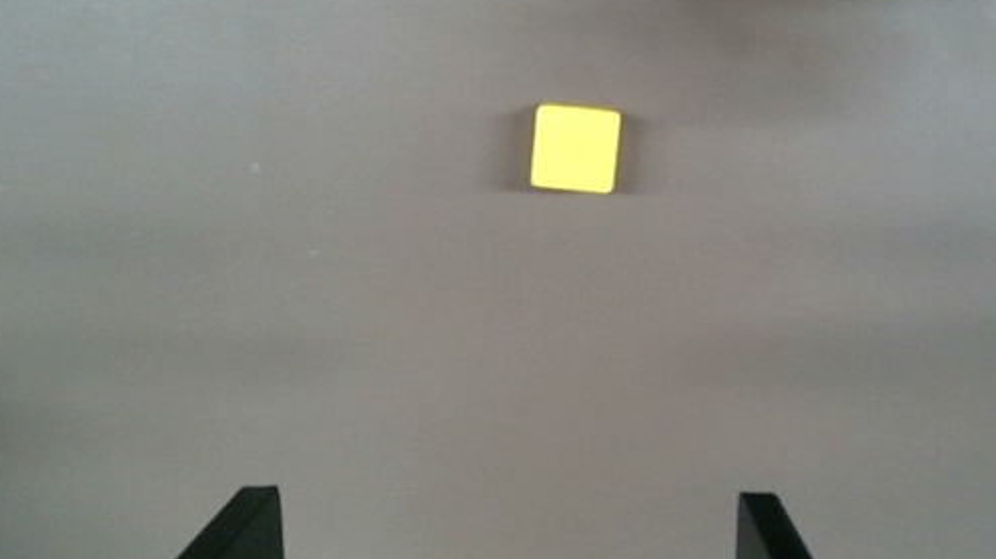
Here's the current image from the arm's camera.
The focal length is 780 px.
<question>Quick one: depth of the block at (578, 147)? In centimetres, please. No need to be exact. Digits only.</question>
<answer>47</answer>
<question>How far sideways must you move the gripper to be aligned with the block at (578, 147)? In centimetres, please. No need to be exact. Digits only. Count right as positive.</question>
<answer>2</answer>
<question>How should the TCP move vertically in its camera image, up or down, to point straight at the block at (578, 147)?</question>
<answer>up</answer>
